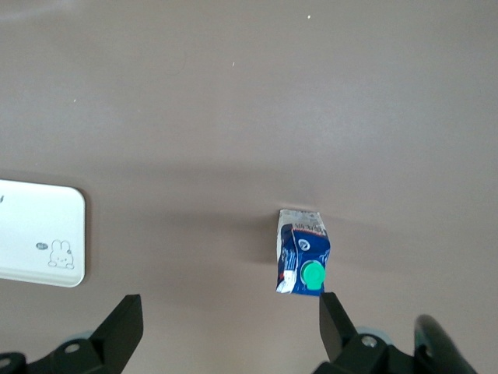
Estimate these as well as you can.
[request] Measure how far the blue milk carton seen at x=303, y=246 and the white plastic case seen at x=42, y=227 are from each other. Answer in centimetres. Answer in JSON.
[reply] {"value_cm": 56.7}
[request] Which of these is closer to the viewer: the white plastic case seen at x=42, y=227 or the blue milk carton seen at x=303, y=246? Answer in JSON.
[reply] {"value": "blue milk carton"}
